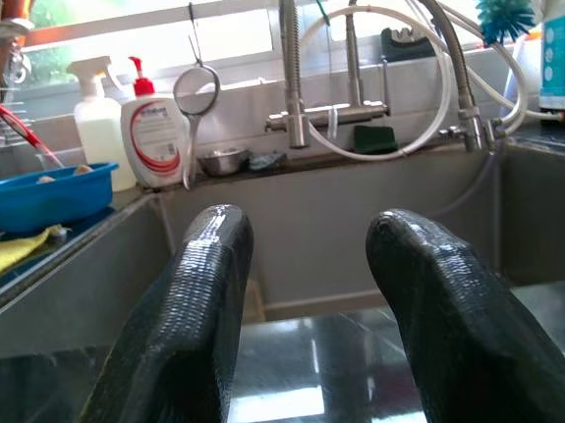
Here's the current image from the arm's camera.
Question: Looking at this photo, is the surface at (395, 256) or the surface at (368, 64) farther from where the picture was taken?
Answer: the surface at (368, 64)

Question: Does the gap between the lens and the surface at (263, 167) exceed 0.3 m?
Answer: yes

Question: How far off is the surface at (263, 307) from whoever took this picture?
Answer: approx. 0.632 m

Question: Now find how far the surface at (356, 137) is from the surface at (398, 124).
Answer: approx. 0.071 m

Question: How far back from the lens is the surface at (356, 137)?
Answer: approx. 0.609 m

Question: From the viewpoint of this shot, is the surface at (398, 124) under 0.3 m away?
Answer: no

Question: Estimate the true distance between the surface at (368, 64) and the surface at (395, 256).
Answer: approx. 0.627 m

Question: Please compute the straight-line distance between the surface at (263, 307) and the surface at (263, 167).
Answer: approx. 0.224 m

